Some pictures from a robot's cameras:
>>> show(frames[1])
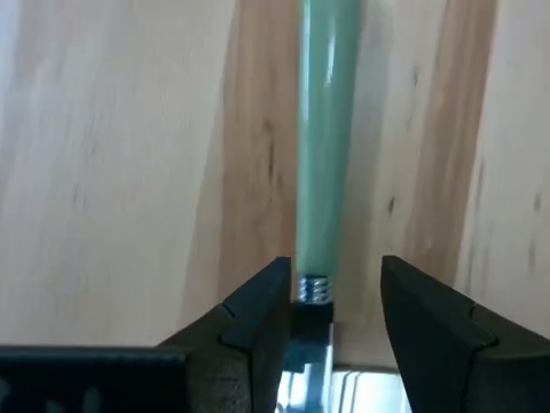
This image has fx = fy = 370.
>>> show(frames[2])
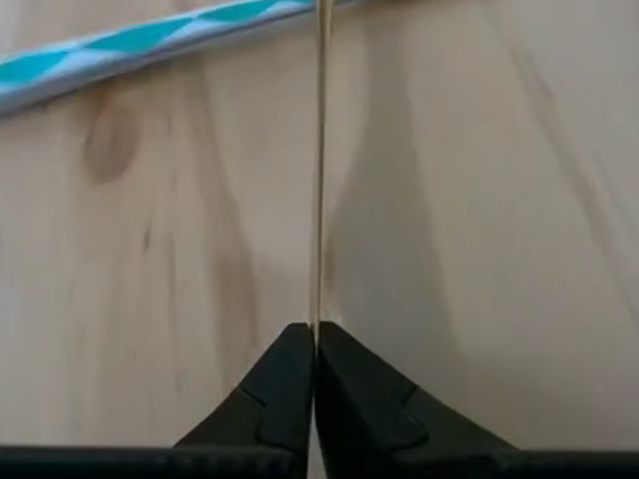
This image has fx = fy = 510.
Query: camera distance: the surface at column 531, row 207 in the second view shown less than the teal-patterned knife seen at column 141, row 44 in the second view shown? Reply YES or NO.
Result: YES
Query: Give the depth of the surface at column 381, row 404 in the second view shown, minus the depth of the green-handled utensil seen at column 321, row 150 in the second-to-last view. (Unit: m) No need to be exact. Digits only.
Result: -0.03
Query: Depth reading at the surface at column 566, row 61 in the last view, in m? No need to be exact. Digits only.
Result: 0.13
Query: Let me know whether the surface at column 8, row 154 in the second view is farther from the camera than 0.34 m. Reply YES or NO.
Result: NO
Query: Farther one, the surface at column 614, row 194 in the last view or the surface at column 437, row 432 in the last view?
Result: surface at column 614, row 194 in the last view
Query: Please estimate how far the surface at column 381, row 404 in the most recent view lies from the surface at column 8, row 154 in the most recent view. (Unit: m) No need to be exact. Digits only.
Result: 0.13
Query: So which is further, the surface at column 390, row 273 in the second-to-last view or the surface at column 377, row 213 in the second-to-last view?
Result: surface at column 377, row 213 in the second-to-last view
